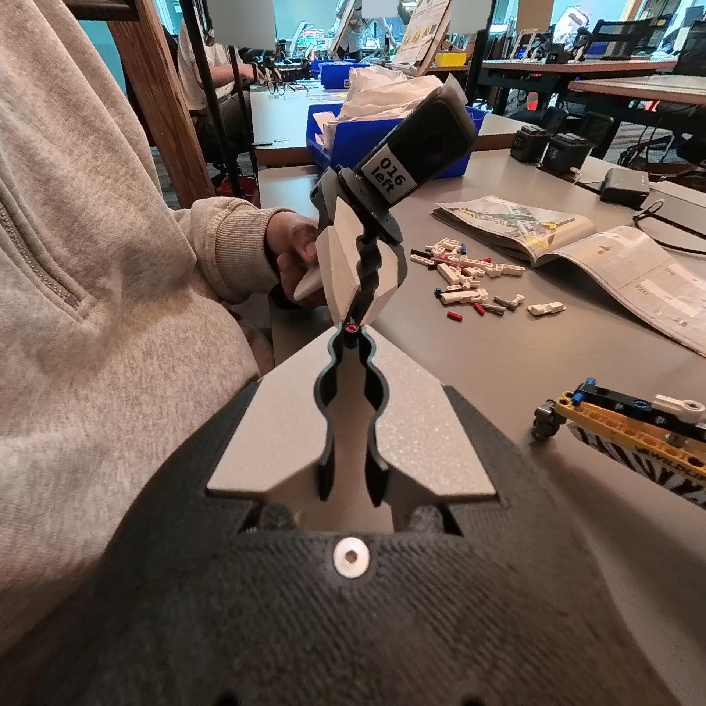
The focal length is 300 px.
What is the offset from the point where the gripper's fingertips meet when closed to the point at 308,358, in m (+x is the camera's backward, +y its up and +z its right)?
(0.046, -0.016, -0.016)

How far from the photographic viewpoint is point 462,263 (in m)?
0.358

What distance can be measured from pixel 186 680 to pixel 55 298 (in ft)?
0.567

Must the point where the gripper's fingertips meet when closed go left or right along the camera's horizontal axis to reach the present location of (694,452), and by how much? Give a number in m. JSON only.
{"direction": "right", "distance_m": 0.165}

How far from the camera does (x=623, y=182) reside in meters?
0.496

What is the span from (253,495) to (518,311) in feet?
1.029

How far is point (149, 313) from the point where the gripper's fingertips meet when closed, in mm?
156

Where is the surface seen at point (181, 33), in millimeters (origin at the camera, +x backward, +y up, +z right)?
(-1636, 1766, -947)

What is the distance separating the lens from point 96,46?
108.80 inches

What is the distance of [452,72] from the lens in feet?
10.377

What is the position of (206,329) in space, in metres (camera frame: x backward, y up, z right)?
(-0.234, 0.019, -0.116)

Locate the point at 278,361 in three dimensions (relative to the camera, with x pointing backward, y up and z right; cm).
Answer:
(-25.9, -0.8, -6.5)

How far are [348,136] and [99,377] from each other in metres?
0.507

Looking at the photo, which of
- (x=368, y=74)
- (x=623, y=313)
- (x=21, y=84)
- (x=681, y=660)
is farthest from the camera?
(x=368, y=74)

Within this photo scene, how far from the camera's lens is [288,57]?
120.35 inches

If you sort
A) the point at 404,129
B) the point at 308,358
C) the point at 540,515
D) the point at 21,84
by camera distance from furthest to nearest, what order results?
the point at 404,129, the point at 21,84, the point at 308,358, the point at 540,515

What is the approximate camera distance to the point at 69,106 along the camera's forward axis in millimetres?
170

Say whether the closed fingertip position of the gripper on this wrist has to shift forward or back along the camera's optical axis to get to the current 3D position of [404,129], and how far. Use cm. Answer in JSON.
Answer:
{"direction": "forward", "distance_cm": 5.9}

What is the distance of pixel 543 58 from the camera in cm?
218.6

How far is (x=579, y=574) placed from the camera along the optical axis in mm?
51

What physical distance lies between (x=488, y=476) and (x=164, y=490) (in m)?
0.072

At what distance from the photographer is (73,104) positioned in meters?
0.172

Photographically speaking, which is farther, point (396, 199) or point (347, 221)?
point (396, 199)

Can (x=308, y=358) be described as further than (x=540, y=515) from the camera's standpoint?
Yes

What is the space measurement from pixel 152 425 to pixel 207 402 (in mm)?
33

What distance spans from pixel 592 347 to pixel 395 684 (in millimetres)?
311

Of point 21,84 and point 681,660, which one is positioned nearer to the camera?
point 681,660
